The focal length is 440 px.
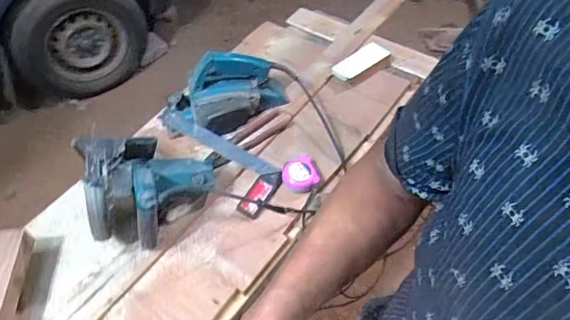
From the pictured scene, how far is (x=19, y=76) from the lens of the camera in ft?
6.915

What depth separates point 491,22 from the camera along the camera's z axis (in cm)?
28.7

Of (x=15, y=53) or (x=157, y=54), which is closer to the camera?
(x=15, y=53)

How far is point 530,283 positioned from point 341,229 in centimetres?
22.0

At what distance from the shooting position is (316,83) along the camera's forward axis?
3.464 ft

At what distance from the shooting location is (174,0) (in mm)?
2554

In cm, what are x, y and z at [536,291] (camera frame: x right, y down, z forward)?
(13.2, 6.9, 23.2)

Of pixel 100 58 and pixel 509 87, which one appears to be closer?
pixel 509 87

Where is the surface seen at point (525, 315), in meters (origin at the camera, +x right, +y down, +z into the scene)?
(0.130, 0.084, 0.238)

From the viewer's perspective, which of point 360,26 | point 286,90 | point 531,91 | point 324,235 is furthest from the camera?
point 360,26

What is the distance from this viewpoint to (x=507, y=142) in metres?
0.262

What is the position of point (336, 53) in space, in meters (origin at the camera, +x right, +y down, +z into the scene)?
(0.132, -0.272, 1.127)

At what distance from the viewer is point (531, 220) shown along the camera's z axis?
23.7 cm

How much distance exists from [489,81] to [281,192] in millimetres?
612

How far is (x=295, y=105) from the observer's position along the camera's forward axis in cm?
100.2

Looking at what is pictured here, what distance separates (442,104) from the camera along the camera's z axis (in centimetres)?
33.3

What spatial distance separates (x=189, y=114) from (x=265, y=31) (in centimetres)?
39.8

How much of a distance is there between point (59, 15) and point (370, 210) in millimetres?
2056

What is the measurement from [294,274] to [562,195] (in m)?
0.250

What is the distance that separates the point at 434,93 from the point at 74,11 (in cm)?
211.6

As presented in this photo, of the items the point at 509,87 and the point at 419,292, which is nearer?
the point at 509,87

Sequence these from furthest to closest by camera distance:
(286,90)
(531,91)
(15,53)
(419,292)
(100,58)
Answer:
(100,58) → (15,53) → (286,90) → (419,292) → (531,91)

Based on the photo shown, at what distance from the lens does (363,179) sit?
0.474 metres
